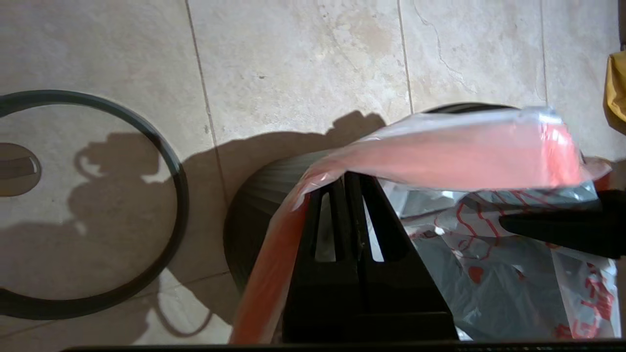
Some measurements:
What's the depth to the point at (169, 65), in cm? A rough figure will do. about 39 cm
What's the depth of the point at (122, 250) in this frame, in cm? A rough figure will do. about 39 cm
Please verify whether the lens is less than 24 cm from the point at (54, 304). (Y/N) N
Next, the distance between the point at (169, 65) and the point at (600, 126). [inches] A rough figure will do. about 32 in
